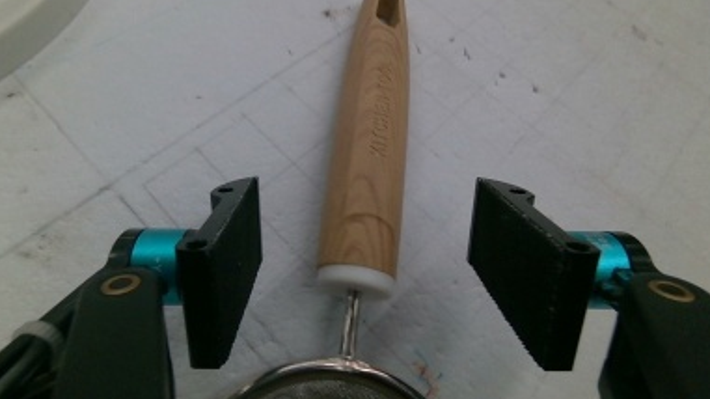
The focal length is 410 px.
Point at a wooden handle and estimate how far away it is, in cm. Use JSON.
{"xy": [362, 211], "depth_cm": 10.7}
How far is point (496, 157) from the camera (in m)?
0.145
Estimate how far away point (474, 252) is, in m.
0.102
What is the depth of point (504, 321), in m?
0.118
